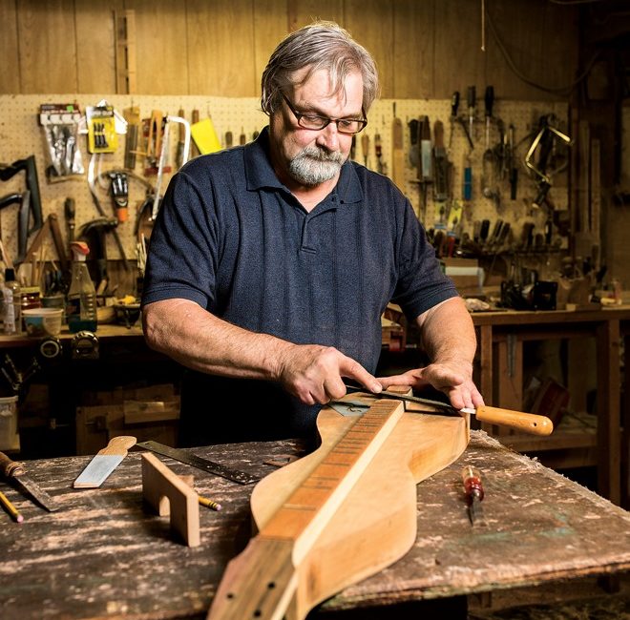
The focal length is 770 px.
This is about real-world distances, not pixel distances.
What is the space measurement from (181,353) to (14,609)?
0.82 m

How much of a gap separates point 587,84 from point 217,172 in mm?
3219

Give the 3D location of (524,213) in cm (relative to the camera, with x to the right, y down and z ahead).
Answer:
(119, -55, 437)

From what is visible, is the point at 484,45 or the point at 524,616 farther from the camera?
the point at 484,45

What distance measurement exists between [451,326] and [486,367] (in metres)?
1.51

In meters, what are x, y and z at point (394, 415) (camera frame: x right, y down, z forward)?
(0.16, 0.22, 1.57)

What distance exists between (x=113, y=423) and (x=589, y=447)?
2278 mm

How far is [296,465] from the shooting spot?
130cm

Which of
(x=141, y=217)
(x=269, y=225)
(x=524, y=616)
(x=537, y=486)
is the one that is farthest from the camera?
(x=141, y=217)

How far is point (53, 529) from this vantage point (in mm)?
1225

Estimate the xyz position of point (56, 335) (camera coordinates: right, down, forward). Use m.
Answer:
(-1.08, 0.11, 3.21)

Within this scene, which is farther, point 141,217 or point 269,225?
point 141,217

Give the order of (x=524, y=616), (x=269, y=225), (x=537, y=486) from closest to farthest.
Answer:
(x=537, y=486) → (x=269, y=225) → (x=524, y=616)

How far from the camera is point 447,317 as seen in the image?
2.10 m

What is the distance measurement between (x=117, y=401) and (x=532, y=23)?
3116mm

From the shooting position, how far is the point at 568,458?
3.76 meters

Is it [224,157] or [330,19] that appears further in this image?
[330,19]

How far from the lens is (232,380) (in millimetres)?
2004

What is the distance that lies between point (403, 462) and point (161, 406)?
227 centimetres

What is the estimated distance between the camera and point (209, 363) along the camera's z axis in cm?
172

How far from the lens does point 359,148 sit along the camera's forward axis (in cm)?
416

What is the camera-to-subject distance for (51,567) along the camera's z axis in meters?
1.09

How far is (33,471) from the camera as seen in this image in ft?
4.99
